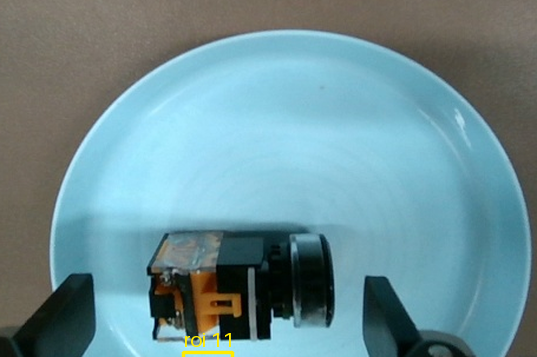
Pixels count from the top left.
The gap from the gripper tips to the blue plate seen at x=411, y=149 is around 0.090 m.
